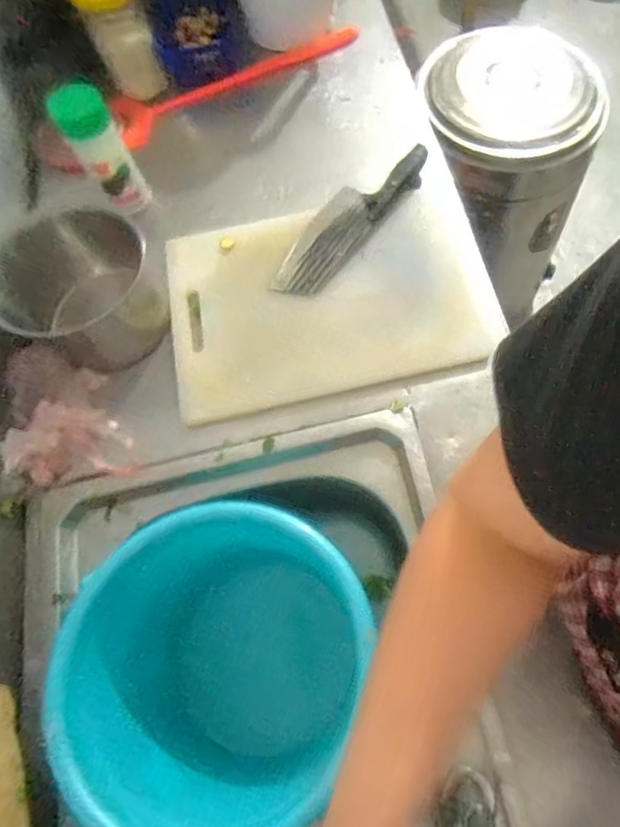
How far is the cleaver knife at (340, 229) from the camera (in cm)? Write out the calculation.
Edges: (418, 143), (284, 294)
Actual size parallel to the image plane ≈ 27.6 cm
Size in pixels = √((418 − 284)² + (294 − 143)²) = 202 px
Focal length ≈ 530 px
Distance = focal length × actual size / size in pixels = 530 × 27.6 / 202 = 72.4 cm
